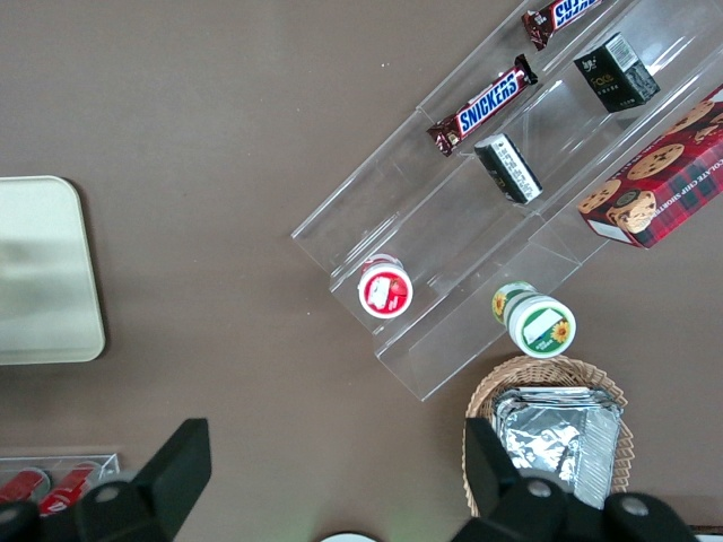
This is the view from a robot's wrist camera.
Question: Does the gap between the lens and the surface at (469, 82) exceed 0.26m? Reply YES or NO.
Answer: YES

Question: What's the spatial distance between the surface at (404, 331) and the surface at (304, 57)?
Answer: 0.359m

Question: The surface at (179, 270) vs the surface at (493, 85): is the first one nearer the camera? Reply YES or NO.
Answer: NO

Question: depth from camera for the surface at (304, 57)
Answer: 0.549m

Question: If I'm looking through this camera, how far away is the surface at (487, 440)?
Answer: 0.123m

Question: If I'm looking through this camera, how far away is the surface at (404, 331)?
Answer: 0.562m

Question: How far does the camera sit from the surface at (468, 68)?
Answer: 0.549m

Question: Q: distance between the surface at (487, 440) and the surface at (468, 68)?
Answer: 0.524m

